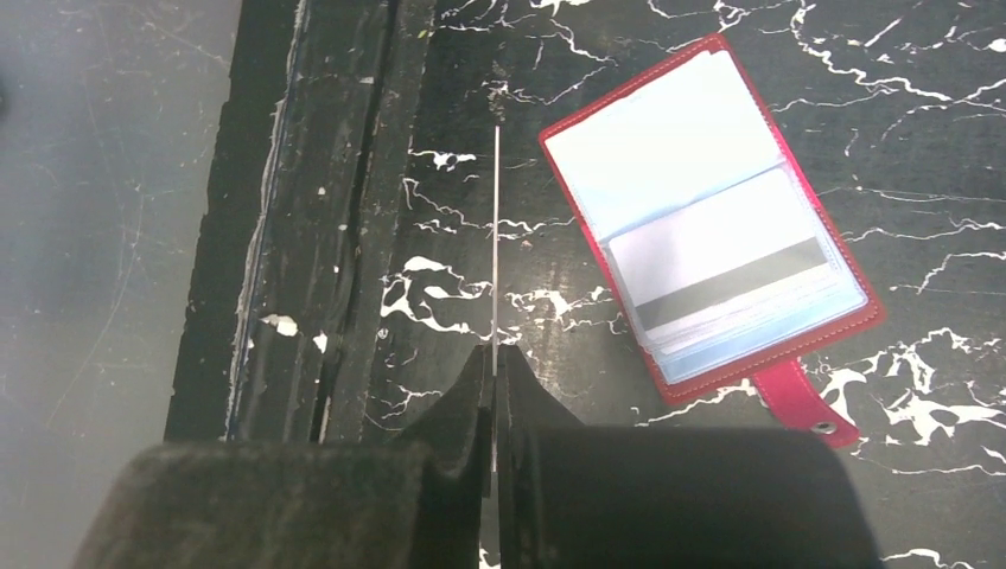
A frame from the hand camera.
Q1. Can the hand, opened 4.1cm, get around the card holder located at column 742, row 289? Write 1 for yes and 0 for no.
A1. 0

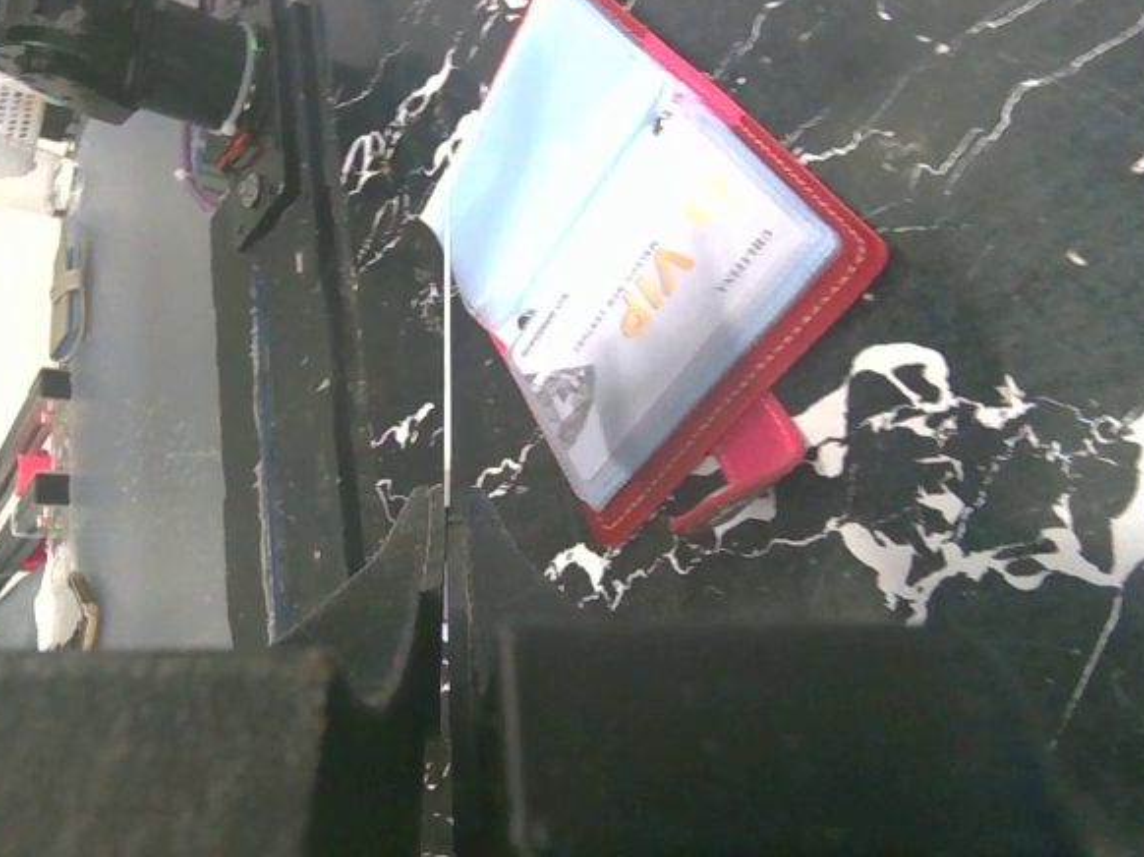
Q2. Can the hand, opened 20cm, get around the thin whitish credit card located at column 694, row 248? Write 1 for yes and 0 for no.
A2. 1

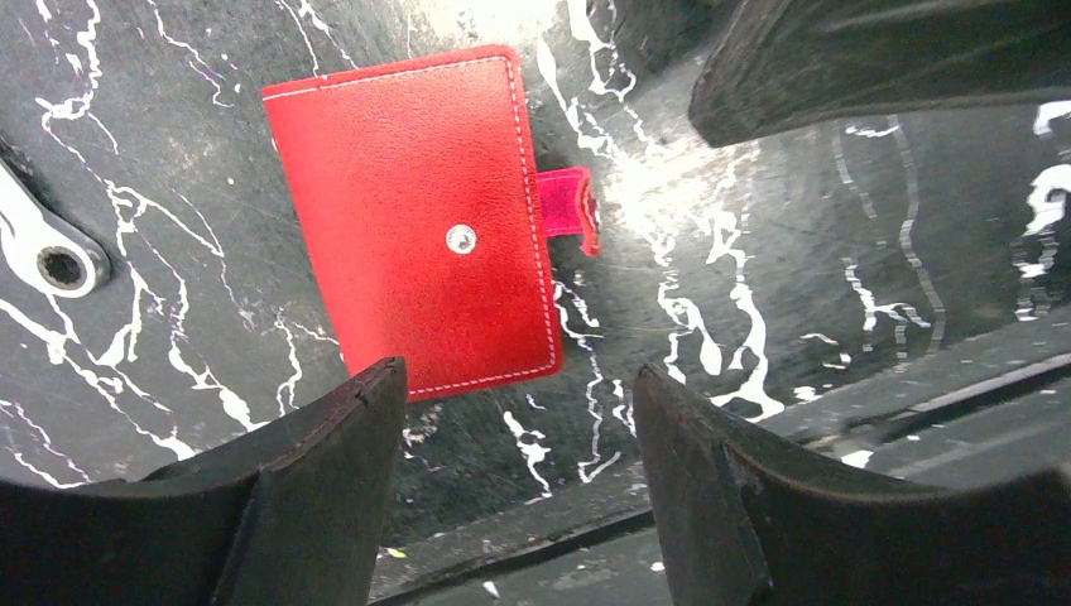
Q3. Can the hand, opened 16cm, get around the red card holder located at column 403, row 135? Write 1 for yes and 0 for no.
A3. 1

